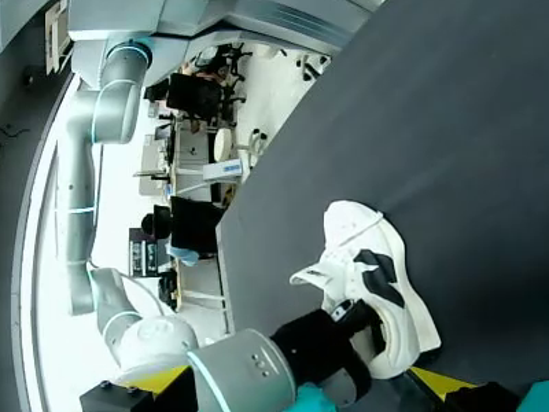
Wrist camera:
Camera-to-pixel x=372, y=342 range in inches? 14.1
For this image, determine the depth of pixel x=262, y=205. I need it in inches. 33.5
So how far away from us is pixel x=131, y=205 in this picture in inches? 133.3
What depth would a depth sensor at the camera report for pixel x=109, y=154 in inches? 139.8
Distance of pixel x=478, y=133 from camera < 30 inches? yep
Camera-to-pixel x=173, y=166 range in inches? 124.6
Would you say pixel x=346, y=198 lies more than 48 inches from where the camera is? nope
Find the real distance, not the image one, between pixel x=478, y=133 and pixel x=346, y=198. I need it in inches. 10.6
